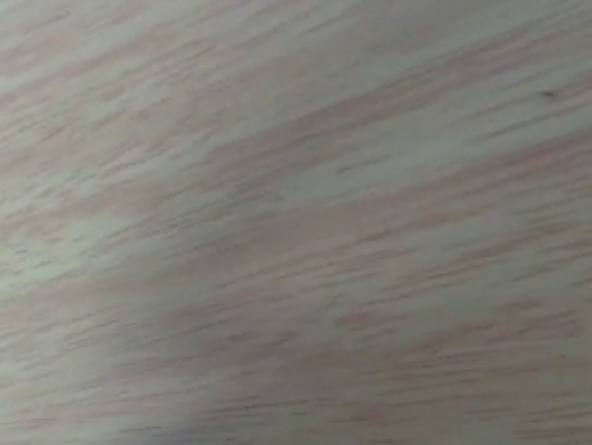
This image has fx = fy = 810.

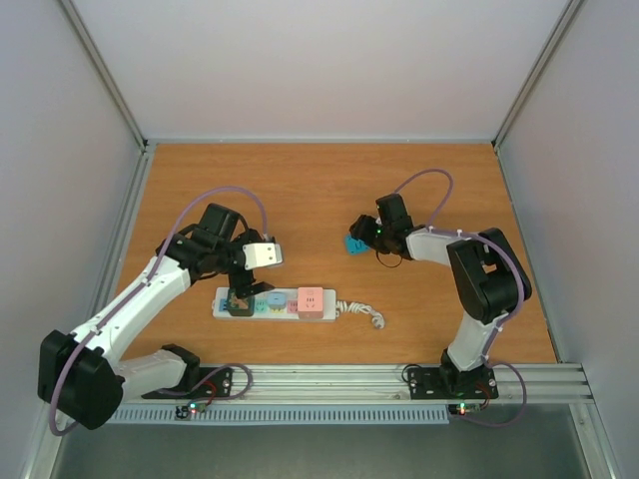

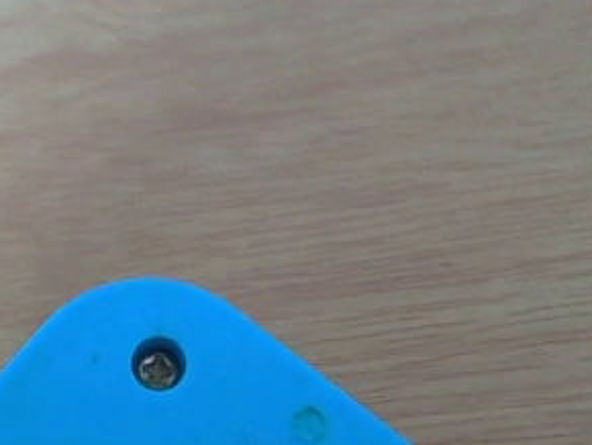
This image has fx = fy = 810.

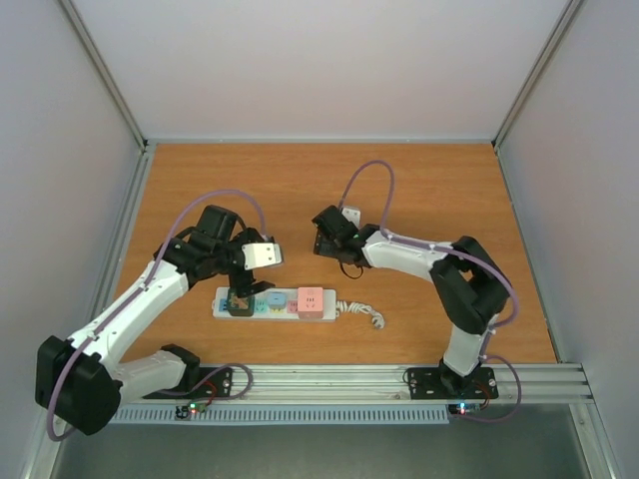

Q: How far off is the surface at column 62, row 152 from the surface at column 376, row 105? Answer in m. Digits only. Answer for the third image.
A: 0.052
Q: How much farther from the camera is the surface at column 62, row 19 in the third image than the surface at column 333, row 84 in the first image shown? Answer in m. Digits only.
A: 0.028
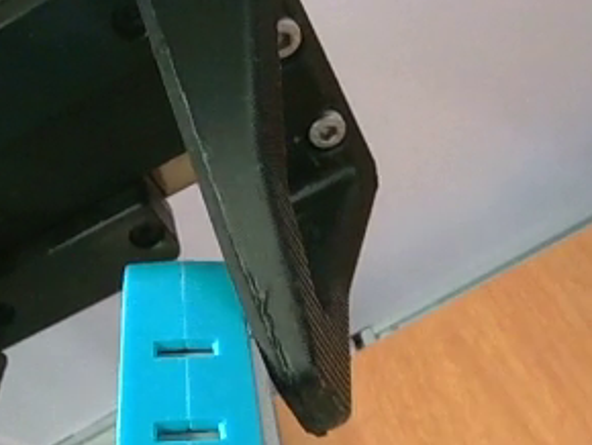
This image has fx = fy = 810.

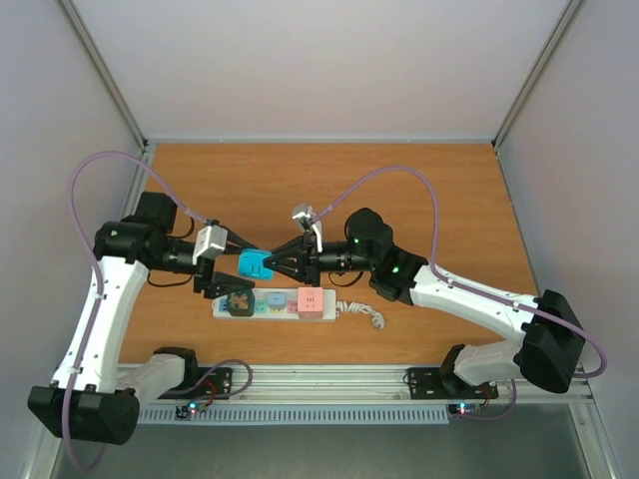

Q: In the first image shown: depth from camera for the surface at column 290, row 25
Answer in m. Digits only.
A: 0.111
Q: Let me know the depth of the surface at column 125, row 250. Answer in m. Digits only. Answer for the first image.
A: 0.122
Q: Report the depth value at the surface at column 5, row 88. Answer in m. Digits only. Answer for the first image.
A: 0.135
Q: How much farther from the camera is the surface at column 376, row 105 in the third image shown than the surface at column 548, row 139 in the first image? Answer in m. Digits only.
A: 0.036
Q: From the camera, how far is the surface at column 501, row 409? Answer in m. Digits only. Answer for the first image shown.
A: 0.097
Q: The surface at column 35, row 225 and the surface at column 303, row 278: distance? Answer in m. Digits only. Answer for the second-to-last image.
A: 0.081
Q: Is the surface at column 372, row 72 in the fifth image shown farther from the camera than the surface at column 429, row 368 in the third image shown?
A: yes
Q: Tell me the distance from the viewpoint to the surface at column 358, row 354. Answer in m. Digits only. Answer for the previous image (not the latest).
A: 0.619
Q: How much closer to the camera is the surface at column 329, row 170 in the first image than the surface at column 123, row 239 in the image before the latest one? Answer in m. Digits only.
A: 0.064
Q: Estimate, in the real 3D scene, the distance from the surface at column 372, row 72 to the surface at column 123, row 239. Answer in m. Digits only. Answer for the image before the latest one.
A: 0.454
